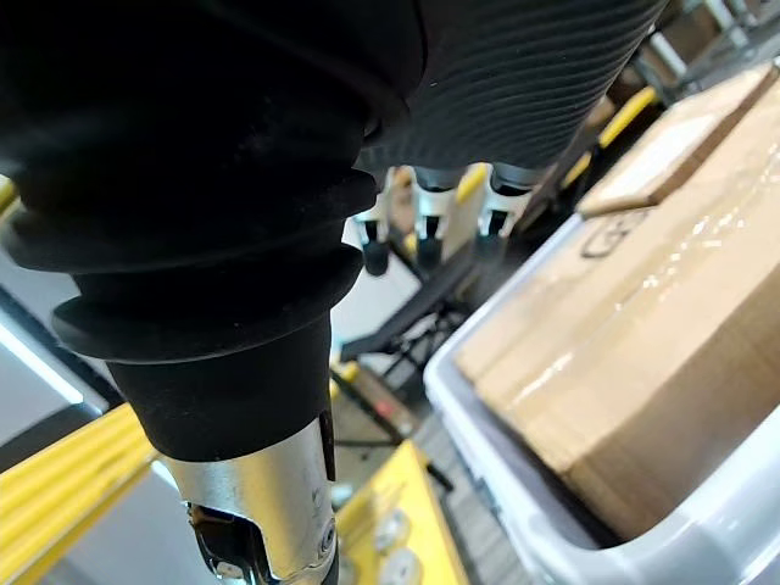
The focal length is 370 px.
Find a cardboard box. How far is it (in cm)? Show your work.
Pixel: (678, 143)
Opposite edges: (615, 209), (749, 70)
Span in the image = √((749 − 615)² + (209 − 70)²) = 193 px
Physical span ≈ 21.0 cm
Distance from the camera = focal length × physical span ÷ span in the image = 370 × 21.0 ÷ 193 = 40.3 cm
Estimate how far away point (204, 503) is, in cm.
6.5
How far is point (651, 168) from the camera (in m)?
0.42
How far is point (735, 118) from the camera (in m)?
0.36
